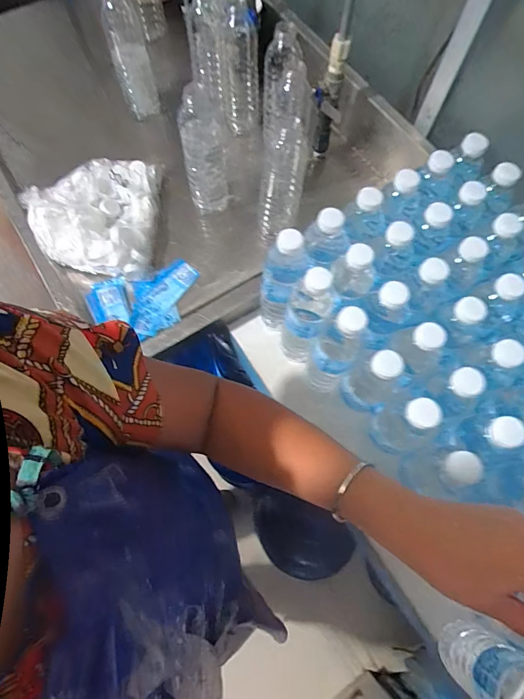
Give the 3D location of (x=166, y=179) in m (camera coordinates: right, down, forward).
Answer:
(-0.167, -0.298, 0.708)

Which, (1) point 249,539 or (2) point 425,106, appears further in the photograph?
(1) point 249,539

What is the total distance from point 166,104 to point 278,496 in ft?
3.042

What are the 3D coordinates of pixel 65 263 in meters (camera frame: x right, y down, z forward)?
(-0.313, -0.137, 0.640)

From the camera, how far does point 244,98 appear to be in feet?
2.354

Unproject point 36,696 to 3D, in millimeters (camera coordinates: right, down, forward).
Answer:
(-113, 173, 202)

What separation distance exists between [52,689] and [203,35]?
32.90 inches

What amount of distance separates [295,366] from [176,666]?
436mm

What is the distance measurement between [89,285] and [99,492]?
493mm

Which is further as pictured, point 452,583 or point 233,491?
point 233,491

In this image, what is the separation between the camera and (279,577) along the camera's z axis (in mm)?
1219

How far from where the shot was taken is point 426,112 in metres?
0.640

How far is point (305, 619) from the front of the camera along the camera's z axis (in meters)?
1.236

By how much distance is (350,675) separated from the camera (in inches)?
47.15

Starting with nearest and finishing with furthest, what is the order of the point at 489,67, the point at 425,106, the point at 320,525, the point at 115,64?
1. the point at 489,67
2. the point at 425,106
3. the point at 115,64
4. the point at 320,525

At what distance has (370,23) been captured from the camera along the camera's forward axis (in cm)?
59.5

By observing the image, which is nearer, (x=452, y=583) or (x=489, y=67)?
(x=452, y=583)

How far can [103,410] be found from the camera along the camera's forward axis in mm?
272

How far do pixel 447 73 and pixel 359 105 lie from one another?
5.85 inches

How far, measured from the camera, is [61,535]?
21.8cm

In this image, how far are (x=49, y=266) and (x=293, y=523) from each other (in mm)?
769

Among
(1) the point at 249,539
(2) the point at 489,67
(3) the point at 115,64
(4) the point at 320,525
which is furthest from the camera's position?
(1) the point at 249,539

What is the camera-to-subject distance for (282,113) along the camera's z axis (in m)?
0.600
